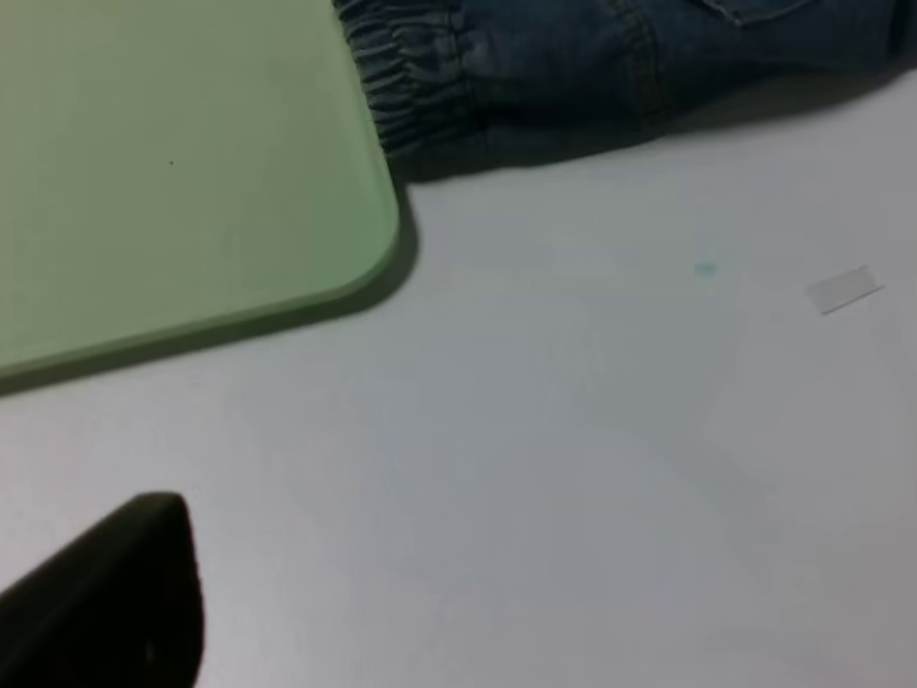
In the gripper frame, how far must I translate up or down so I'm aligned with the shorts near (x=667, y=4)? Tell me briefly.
You need 29mm up.
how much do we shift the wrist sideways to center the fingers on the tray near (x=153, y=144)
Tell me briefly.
136mm to the left, approximately.
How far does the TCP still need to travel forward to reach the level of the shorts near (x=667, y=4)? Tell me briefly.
267mm from the fingertips.
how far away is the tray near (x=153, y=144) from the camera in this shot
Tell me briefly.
That's 367mm.
